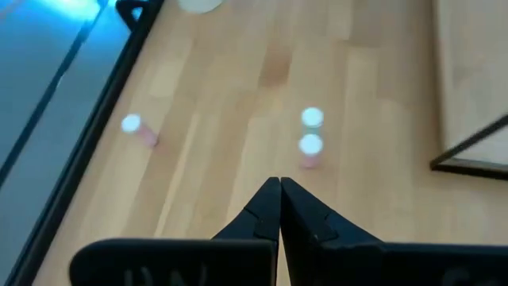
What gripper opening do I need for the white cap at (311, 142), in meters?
0.028
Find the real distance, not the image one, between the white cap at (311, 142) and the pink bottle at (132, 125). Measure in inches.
9.4
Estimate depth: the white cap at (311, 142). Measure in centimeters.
31.1
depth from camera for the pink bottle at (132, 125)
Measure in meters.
0.349
